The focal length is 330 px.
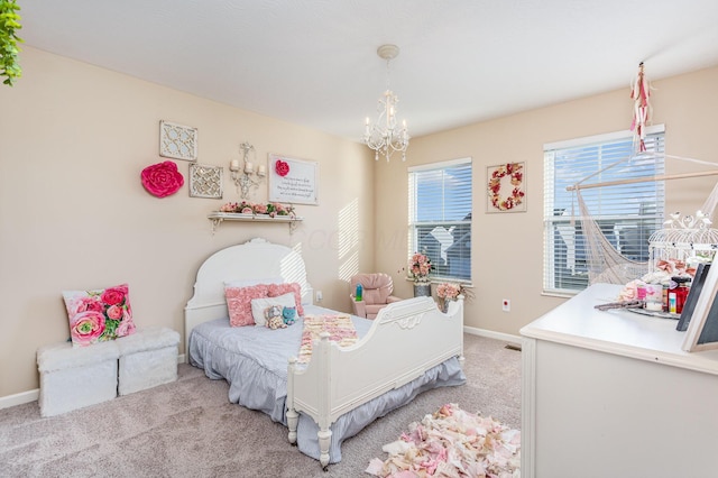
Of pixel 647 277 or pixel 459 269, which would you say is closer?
pixel 647 277

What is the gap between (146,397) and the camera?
103 inches

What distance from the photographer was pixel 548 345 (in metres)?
1.07

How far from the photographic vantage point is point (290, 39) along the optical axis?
7.82 ft

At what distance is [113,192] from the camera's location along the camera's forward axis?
2898 mm

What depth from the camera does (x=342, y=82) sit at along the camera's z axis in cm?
305

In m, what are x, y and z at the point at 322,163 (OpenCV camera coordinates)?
(-0.49, -1.02, 4.53)

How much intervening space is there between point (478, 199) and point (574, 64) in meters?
1.76

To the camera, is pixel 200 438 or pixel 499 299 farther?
pixel 499 299

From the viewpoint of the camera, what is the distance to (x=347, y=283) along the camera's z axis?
15.8 ft

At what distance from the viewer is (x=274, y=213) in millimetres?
3781

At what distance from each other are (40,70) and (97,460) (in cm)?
278

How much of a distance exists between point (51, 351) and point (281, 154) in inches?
109

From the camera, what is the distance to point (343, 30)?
2289mm

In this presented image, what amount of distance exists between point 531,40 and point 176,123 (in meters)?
3.12

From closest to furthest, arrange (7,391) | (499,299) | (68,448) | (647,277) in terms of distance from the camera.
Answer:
(647,277)
(68,448)
(7,391)
(499,299)

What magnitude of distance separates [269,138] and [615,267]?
12.2ft

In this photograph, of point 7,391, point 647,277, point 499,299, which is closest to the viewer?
point 647,277

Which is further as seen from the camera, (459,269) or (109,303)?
(459,269)

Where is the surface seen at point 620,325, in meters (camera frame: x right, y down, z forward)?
(0.92, 0.31, 1.18)

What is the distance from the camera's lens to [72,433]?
2.15 meters

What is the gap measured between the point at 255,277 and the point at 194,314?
0.70m

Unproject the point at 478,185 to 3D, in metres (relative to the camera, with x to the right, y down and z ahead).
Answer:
(1.50, -0.67, 4.20)
